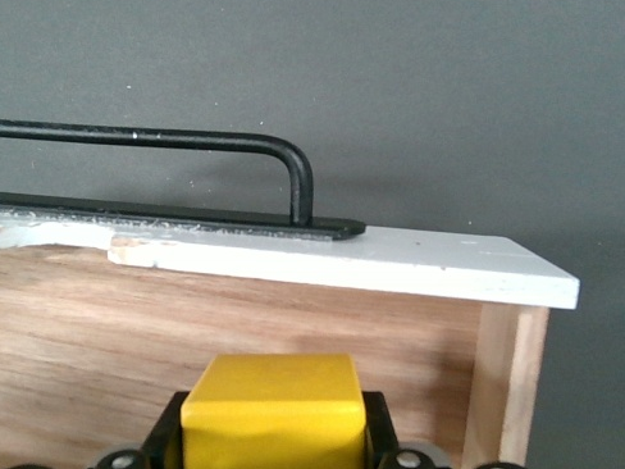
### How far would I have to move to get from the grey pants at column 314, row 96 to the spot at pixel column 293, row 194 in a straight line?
The camera can't see the grey pants from here.

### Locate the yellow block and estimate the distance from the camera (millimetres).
column 270, row 433, 128 mm

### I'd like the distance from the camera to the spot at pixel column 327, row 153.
roughly 321 mm

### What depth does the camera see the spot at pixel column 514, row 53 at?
roughly 302 mm

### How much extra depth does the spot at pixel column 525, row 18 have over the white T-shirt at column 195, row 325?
No white T-shirt in view, so I can't say.

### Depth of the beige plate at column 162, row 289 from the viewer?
I don't see the beige plate anywhere in the frame.

